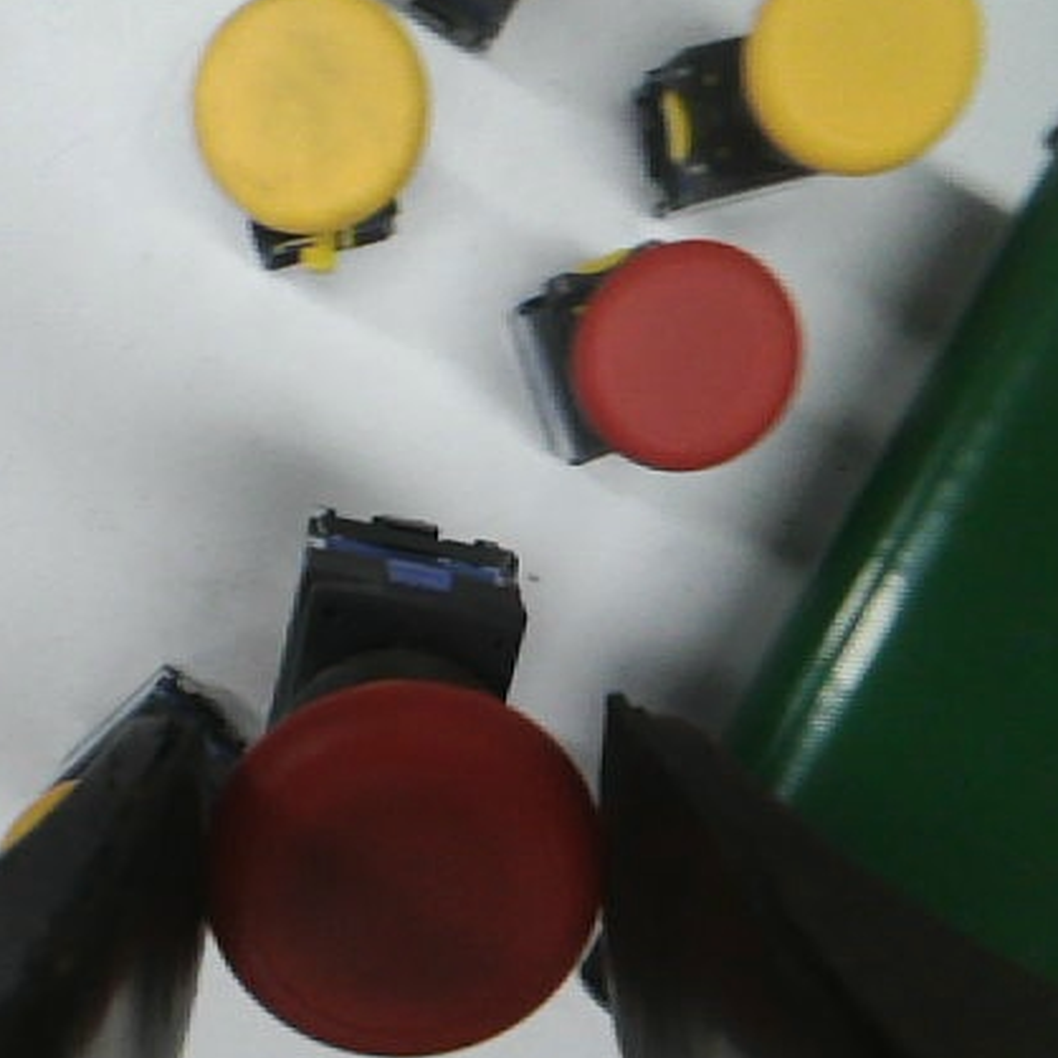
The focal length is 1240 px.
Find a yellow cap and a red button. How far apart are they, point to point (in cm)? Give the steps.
Yellow cap: pixel (861, 64), depth ≈ 20.3 cm
Red button: pixel (406, 889), depth ≈ 11.7 cm
Difference in the image plane ≈ 13.1 cm
Depth difference = 20.3 − 11.7 = 8.6 cm
Straight-line distance = √(difference in the image plane² + depth difference²) = √(13.1² + 8.6²) = 15.7 cm
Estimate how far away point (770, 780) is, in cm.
22.2
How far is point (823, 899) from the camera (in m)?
0.084
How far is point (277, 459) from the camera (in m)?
0.278
